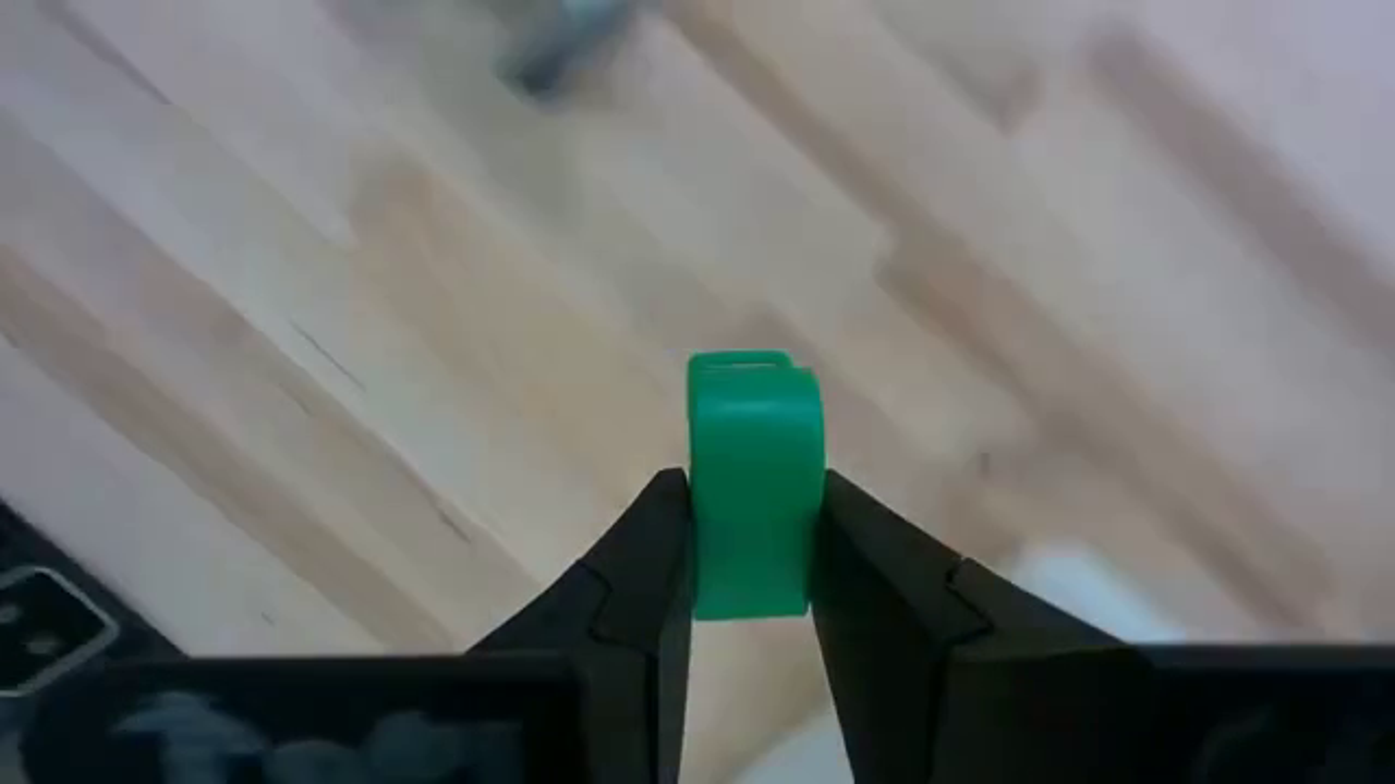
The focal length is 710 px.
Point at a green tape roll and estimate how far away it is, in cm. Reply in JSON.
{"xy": [753, 395], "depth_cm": 9.4}
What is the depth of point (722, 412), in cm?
9.3
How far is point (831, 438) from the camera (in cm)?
24.5
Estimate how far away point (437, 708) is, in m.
0.034
